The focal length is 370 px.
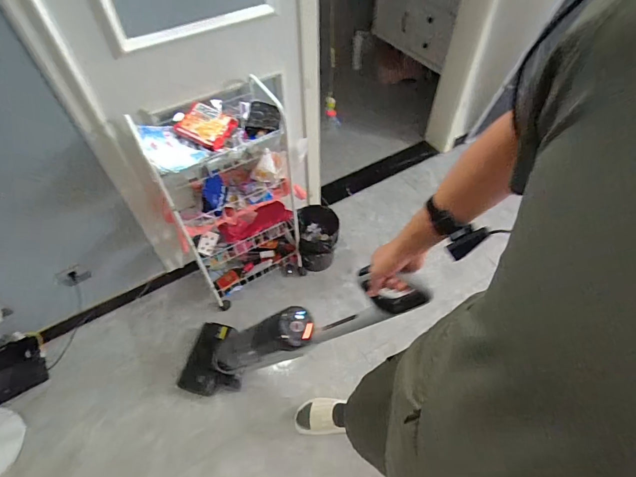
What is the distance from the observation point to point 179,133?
3.869 feet

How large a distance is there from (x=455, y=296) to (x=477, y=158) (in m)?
1.31

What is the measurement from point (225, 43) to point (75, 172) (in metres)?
0.67

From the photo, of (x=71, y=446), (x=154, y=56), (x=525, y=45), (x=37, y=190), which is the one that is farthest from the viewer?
(x=525, y=45)

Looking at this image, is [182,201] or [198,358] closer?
[182,201]

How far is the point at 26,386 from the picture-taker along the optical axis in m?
1.54

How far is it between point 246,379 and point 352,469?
1.703 feet

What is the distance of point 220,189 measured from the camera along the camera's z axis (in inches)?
51.67

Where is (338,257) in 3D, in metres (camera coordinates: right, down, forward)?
(0.106, 0.098, 1.948)

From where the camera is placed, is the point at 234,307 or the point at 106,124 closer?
the point at 106,124

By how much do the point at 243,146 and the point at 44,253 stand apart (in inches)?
35.08

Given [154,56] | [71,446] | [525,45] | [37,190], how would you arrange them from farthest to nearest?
[525,45] > [71,446] > [37,190] > [154,56]

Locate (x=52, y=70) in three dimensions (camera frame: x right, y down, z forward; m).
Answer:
(-0.730, -0.461, 1.020)

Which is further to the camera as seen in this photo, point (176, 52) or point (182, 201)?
point (182, 201)

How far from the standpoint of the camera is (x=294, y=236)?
5.518 ft

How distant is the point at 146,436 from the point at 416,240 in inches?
54.88

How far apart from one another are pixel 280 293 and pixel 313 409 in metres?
0.58

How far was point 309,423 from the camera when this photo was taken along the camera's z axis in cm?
135.8

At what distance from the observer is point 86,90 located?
43.09 inches

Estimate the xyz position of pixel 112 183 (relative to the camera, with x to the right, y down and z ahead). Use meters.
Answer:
(-0.752, -0.201, 1.361)

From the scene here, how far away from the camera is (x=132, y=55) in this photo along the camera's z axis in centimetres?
106.5

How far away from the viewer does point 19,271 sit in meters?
1.38

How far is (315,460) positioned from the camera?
1.39 metres
